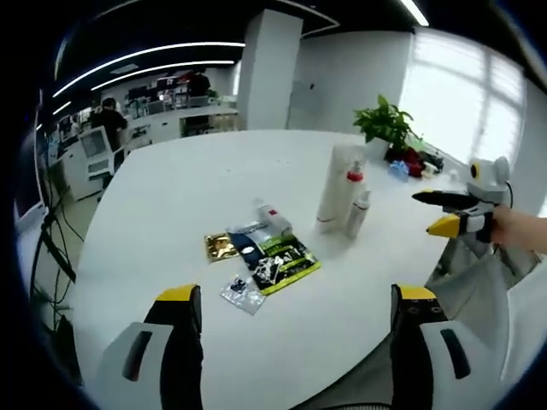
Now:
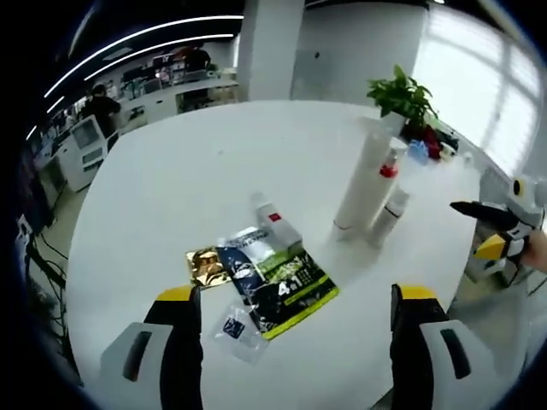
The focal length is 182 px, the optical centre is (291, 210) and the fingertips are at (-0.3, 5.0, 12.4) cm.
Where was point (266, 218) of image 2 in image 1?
[266, 213]
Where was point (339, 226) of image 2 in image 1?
[320, 220]
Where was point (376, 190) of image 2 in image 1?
[346, 191]
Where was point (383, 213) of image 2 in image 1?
[353, 209]
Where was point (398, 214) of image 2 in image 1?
[364, 208]
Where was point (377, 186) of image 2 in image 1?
[346, 188]
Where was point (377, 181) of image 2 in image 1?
[346, 184]
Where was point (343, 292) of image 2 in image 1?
[324, 265]
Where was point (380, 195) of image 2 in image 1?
[350, 195]
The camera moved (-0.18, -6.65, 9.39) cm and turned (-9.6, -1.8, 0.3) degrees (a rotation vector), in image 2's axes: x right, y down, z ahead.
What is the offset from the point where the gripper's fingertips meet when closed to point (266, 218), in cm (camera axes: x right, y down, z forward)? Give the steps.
Same point in image 1: (266, 213)
Lens distortion: small
Without the rotation = (266, 213) rotated by (9.6, 1.8, -0.3) degrees = (272, 182)
Parallax in y = 182 - 218 = -36 px
Pixels from centre = 182 - 210 = -28 px
Depth = (focal length * move down - pixels from centre * move ahead) / parallax = (182 * (-6.65) - (-28) * 9.39) / (-36) = (-1210.3 - (-262.92)) / (-36) = -947.38 / (-36) = 26.3 cm
Right of the camera = (x - centre x) * depth / focal length = (266 - 291) * 26.3 / 182 = -3.6 cm
Down from the camera = (y - centre y) * depth / focal length = (218 - 210) * 26.3 / 182 = 1.2 cm
From the fingertips = (right, down, depth) - fingertips = (-3.6, 1.2, 26.3) - (-0.3, 5.0, 12.4) = (-3.3, -3.8, 13.9) cm
Between the fingers? no
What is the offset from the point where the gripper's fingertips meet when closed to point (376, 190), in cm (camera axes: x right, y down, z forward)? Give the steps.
Same point in image 1: (346, 191)
Lens distortion: small
Without the rotation = (346, 191) rotated by (9.6, 1.8, -0.3) degrees = (354, 159)
Parallax in y = 159 - 190 = -31 px
Pixels from centre = 159 - 210 = -51 px
Depth = (focal length * move down - pixels from centre * move ahead) / parallax = (182 * (-6.65) - (-51) * 9.39) / (-31) = (-1210.3 - (-478.89)) / (-31) = -731.41 / (-31) = 23.6 cm
Right of the camera ≈ 12.1 cm
Down from the camera ≈ -2.9 cm
From the fingertips = (right, down, depth) - fingertips = (12.1, -2.9, 23.6) - (-0.3, 5.0, 12.4) = (12.4, -7.9, 11.2) cm
Between the fingers? no
